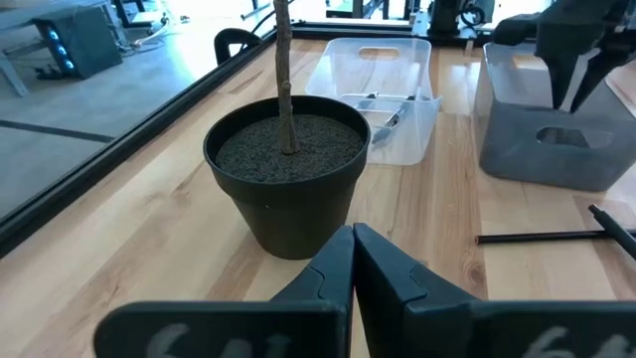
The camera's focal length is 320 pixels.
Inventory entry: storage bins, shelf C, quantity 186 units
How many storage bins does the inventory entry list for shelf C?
The entry lists 186 units.
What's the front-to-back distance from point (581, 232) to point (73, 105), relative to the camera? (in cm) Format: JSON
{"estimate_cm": 202.3}
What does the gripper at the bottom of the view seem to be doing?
It seems to be reaching towards a potted plant on the table.
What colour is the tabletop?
Light wood brown
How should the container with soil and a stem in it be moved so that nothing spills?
Hold it firmly by its sides or rim and keep it upright.
